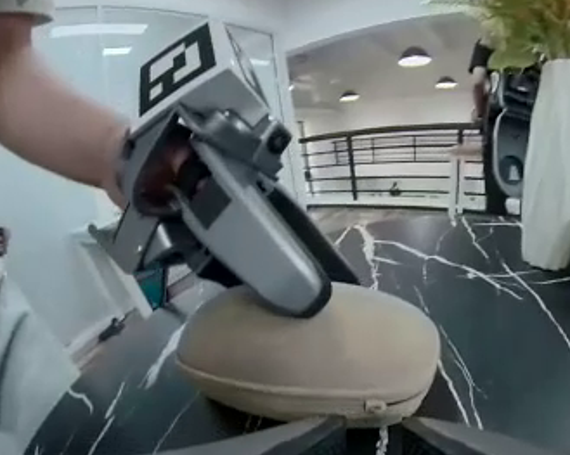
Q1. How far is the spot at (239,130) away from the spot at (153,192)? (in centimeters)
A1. approx. 6.1 centimetres

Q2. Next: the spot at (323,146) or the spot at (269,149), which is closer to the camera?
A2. the spot at (269,149)

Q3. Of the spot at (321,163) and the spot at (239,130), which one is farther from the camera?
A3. the spot at (321,163)

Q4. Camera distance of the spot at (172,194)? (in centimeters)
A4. approx. 16.1 centimetres

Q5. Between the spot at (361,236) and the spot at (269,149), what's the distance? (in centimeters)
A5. approx. 23.1 centimetres

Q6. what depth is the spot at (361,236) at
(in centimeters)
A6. approx. 38.0 centimetres

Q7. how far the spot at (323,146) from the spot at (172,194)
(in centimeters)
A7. approx. 379.5 centimetres

